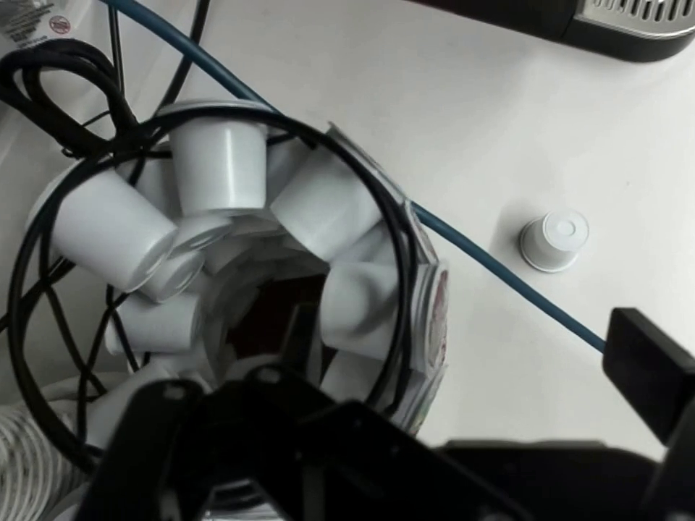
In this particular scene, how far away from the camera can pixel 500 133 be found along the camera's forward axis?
0.490 meters

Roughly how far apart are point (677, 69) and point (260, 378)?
0.539 meters

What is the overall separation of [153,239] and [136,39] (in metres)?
0.417

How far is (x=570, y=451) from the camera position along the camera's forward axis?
0.307 feet

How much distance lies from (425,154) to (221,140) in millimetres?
305

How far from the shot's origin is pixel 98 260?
0.716 ft

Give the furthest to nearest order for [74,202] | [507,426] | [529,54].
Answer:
[529,54]
[507,426]
[74,202]

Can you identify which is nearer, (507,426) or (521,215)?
(507,426)

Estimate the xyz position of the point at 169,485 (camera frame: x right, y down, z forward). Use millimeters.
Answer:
(-29, 36, 86)

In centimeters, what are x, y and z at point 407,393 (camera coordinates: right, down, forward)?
(2.5, 5.4, 21.7)

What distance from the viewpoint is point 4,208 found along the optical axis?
0.457 m

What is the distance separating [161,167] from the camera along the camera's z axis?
22.7cm

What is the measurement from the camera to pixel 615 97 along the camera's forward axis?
1.602 feet

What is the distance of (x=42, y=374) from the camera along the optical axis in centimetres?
46.8

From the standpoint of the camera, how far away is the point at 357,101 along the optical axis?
513 mm

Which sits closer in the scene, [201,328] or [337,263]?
[337,263]

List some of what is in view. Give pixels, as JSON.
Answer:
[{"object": "blue-green cable", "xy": [517, 282]}]

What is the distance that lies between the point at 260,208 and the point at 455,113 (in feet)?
1.067
